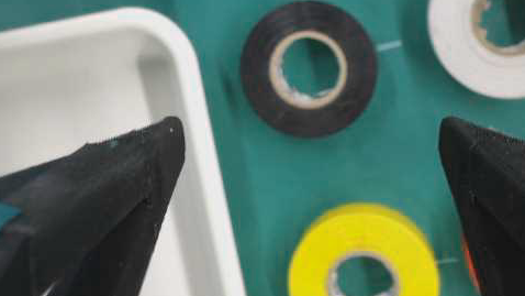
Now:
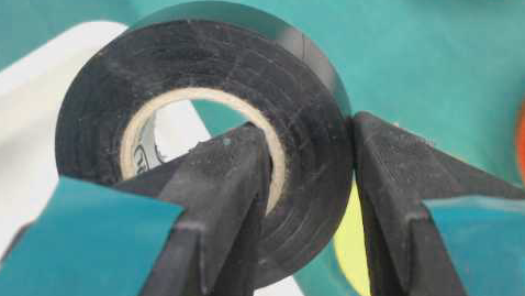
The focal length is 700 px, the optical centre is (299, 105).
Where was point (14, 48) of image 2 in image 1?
[44, 4]
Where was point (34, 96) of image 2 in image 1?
[51, 53]
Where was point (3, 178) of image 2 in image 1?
out of view
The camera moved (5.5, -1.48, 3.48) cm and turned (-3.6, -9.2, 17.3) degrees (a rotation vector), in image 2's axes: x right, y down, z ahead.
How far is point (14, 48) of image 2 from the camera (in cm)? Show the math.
In image 1: (44, 4)
Lens distortion: small
Corrected for the turn = (44, 4) rotated by (3.6, 9.2, -17.3) degrees = (138, 26)
Shift in x = 138 - 14 = 124 px
Pixels from centre = 138 - 299 = -161 px
Depth = (focal length · move right - pixels from centre · move ahead) / shift = (700 · 5.5 - (-161) · 3.48) / 124 = (3850 - (-560.28)) / 124 = 4410.28 / 124 = 35.6 cm
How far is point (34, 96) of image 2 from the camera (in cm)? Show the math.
In image 1: (51, 53)
Lens distortion: small
Corrected for the turn = (51, 53) rotated by (3.6, 9.2, -17.3) degrees = (159, 69)
Shift in x = 159 - 34 = 125 px
Pixels from centre = 159 - 299 = -140 px
Depth = (focal length · move right - pixels from centre · move ahead) / shift = (700 · 5.5 - (-140) · 3.48) / 125 = (3850 - (-487.2)) / 125 = 4337.2 / 125 = 34.7 cm
